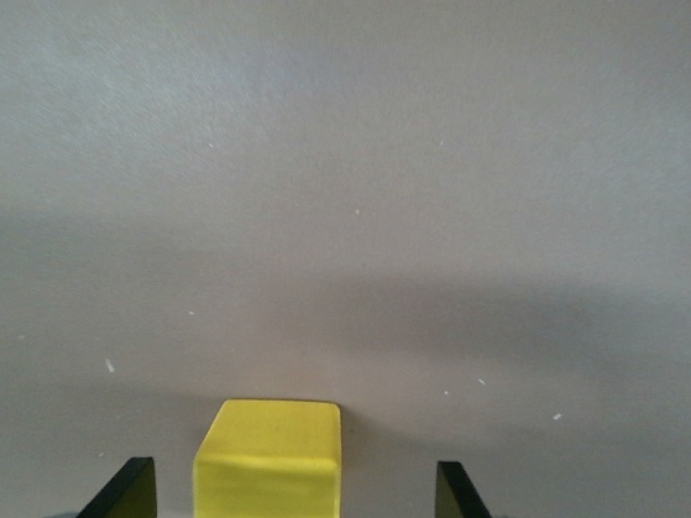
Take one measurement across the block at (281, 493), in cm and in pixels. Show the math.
Physical size: about 5.0 cm
Endpoints: (193, 493), (340, 493)
Size in pixels = 340 - 193 = 147 px
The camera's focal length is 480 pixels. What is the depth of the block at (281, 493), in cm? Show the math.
Depth = focal length * physical size / size in pixels = 480 * 5.0 / 147 = 16.3 cm
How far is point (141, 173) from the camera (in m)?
0.186
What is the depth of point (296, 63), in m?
0.176
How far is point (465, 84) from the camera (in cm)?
17.6
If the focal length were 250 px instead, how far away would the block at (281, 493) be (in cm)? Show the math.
Depth = focal length * physical size / size in pixels = 250 * 5.0 / 147 = 8.5 cm
